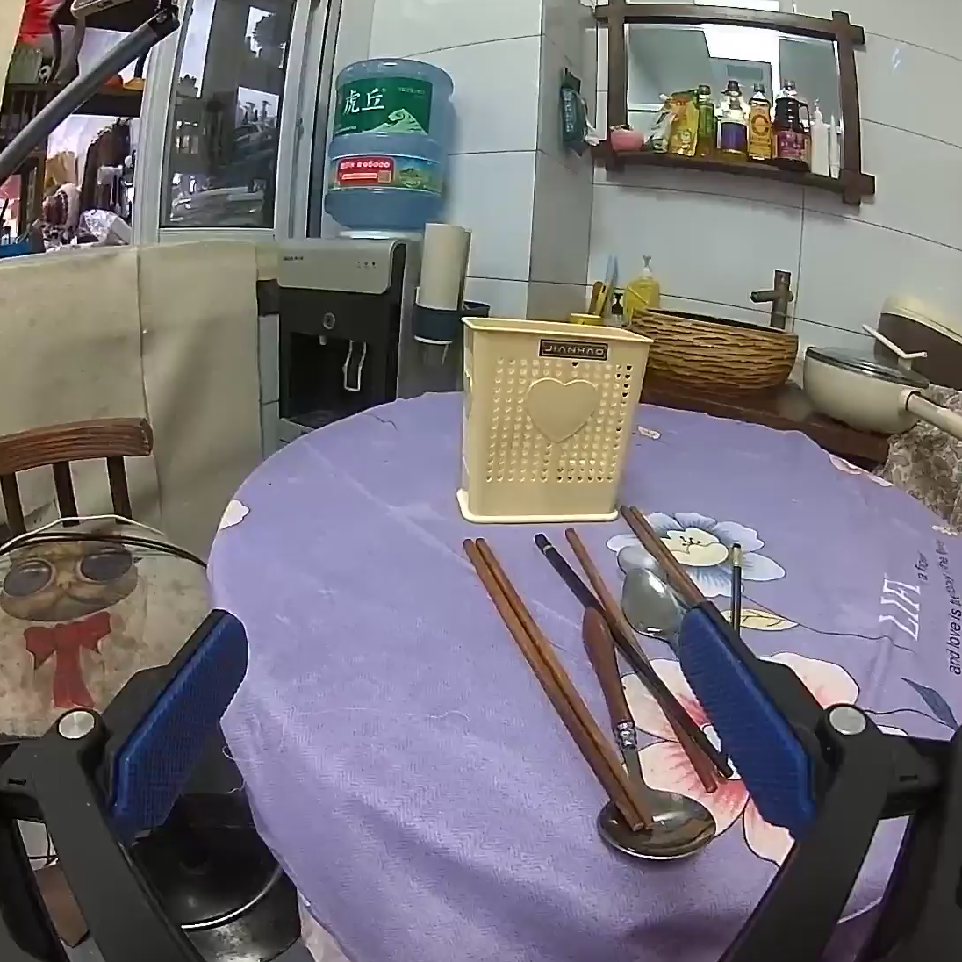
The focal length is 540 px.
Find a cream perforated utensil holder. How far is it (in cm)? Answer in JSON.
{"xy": [550, 393], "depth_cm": 39.6}
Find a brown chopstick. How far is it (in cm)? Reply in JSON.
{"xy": [535, 647], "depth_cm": 28.1}
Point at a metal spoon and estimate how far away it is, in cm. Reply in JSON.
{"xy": [682, 825], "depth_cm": 16.5}
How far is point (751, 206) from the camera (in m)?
1.16
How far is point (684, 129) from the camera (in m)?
1.11
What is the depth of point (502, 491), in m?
0.42
